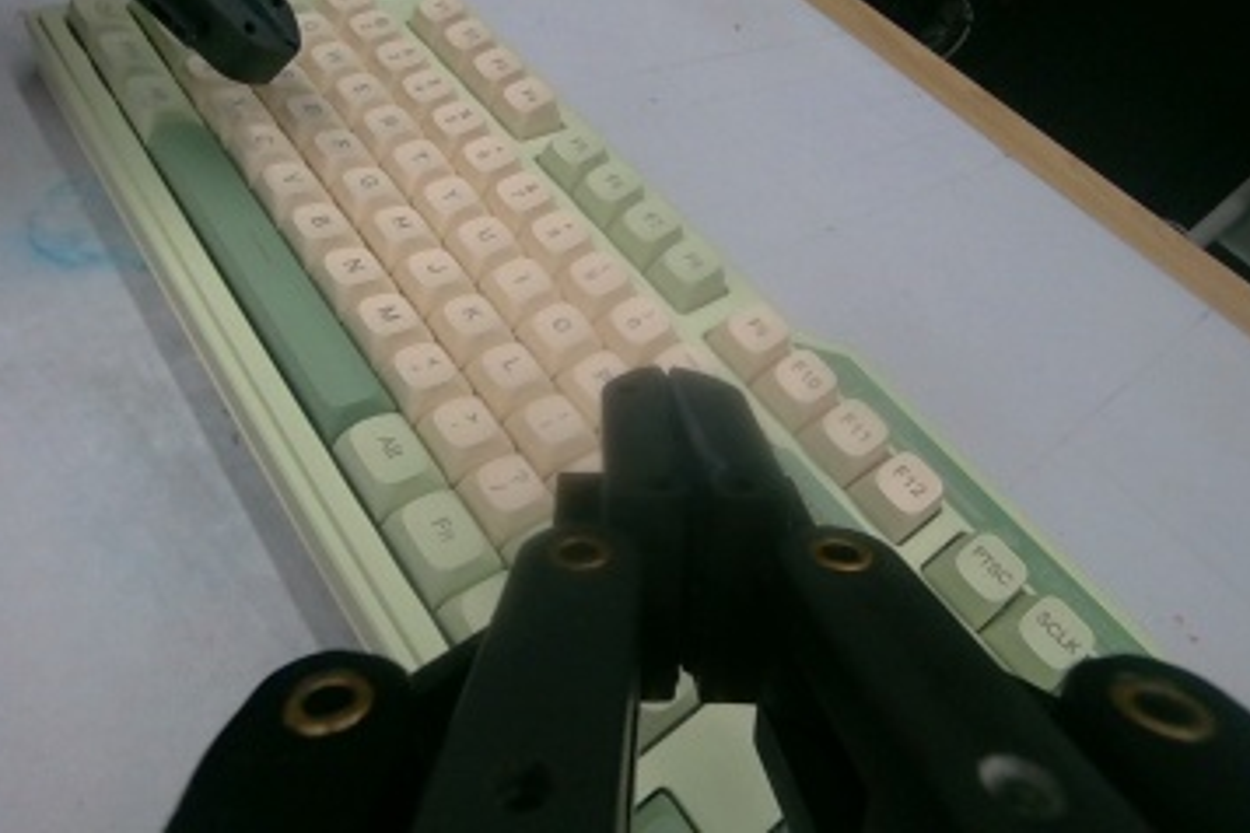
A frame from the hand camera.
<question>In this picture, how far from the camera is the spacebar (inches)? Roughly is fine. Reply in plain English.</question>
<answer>The camera is 7in from the spacebar.</answer>
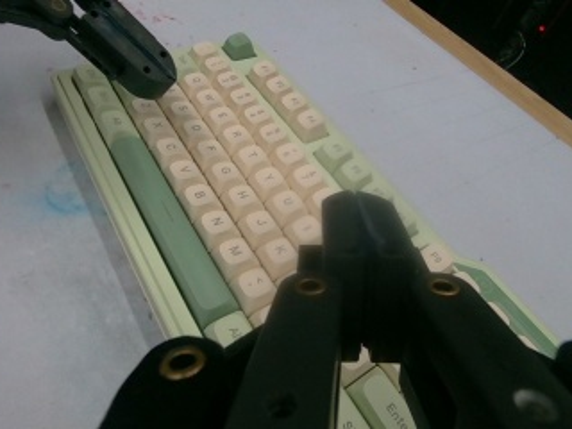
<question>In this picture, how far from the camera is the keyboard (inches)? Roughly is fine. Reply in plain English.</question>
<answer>The camera is 8in from the keyboard.</answer>
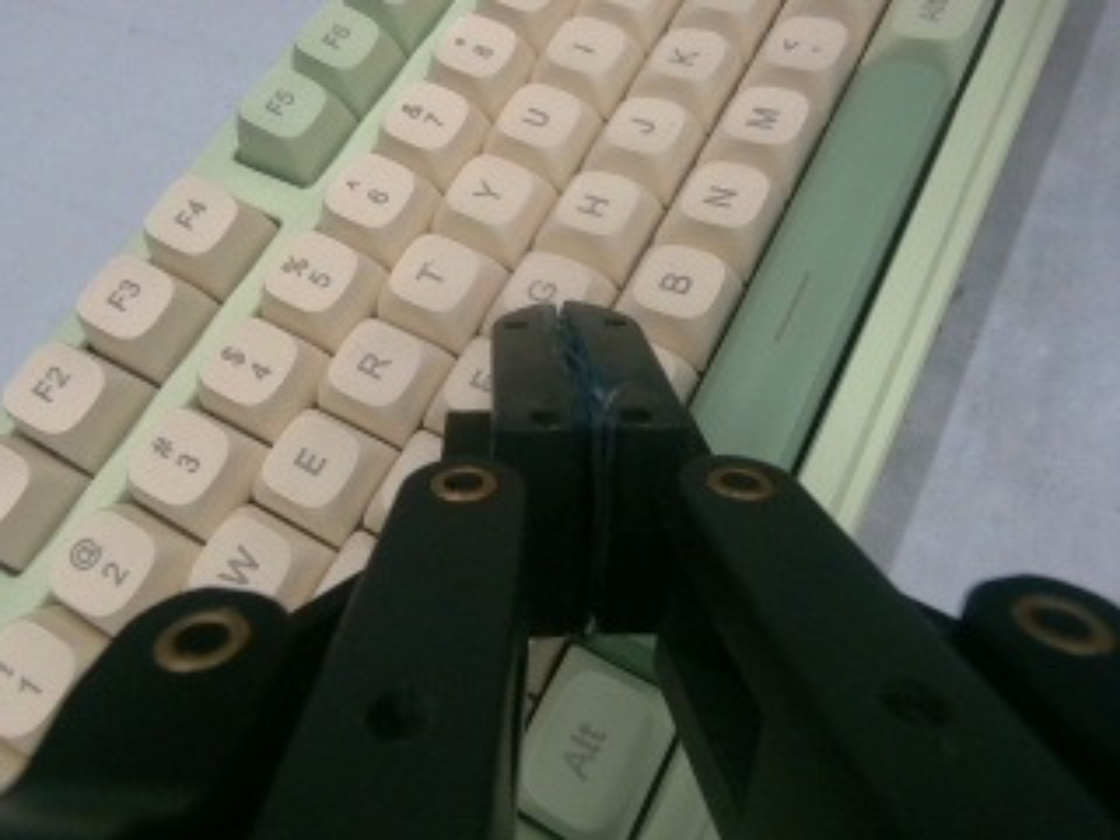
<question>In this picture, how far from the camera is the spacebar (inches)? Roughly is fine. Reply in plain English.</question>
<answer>The camera is 5in from the spacebar.</answer>
